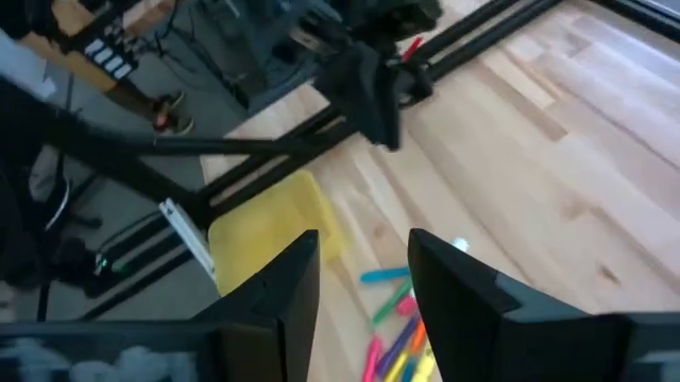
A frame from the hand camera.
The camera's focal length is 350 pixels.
1. Judged from the camera's view, is the sentence 'the orange marker @ (419, 337) is not on the gripper's left' false or true?
A. false
B. true
B
2. If the gripper's shell got scuffed by the green marker @ (390, 307), which side, right or left in the camera's view, would the scuff least likely be on?
A. left
B. right
A
